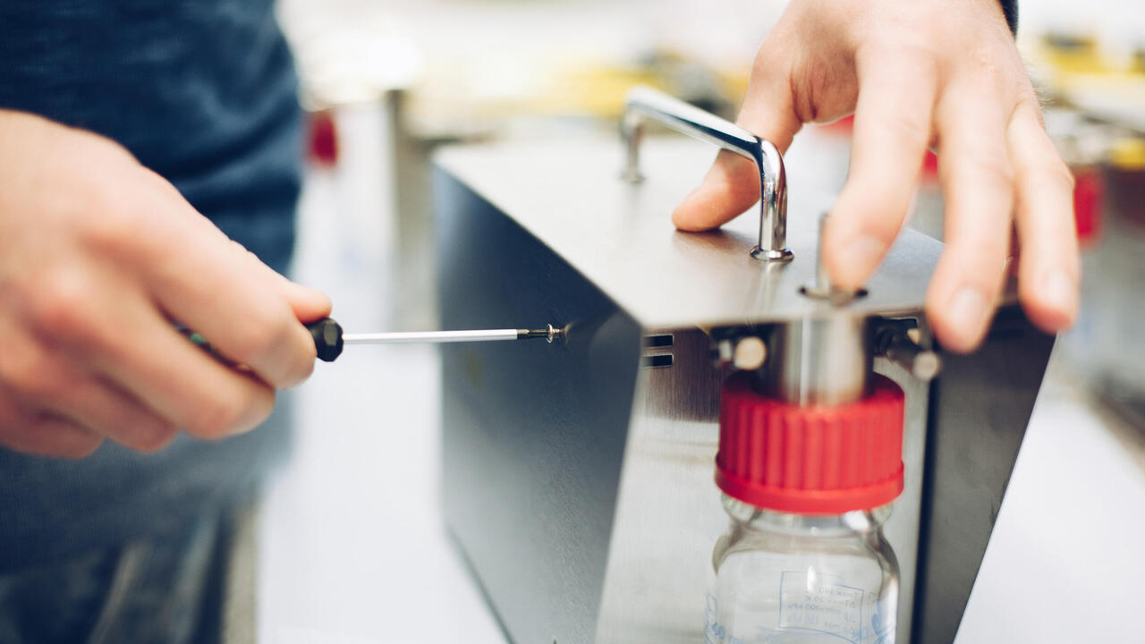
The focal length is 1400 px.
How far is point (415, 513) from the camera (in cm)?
62.1
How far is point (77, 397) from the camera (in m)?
0.41
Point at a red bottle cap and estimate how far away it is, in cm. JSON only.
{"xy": [809, 451], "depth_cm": 40.4}
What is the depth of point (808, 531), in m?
0.44
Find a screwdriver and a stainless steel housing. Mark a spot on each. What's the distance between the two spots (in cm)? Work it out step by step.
Screwdriver: pixel (336, 338), depth ≈ 43.9 cm
Stainless steel housing: pixel (649, 392), depth ≈ 42.7 cm
Gap across the image ≈ 9.8 cm
Depth gap = 43.9 − 42.7 = 1.2 cm
Total distance = √(gap across the image² + depth gap²) = √(9.8² + 1.2²) = 9.9 cm
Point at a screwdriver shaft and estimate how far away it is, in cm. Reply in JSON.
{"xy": [434, 336], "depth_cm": 45.3}
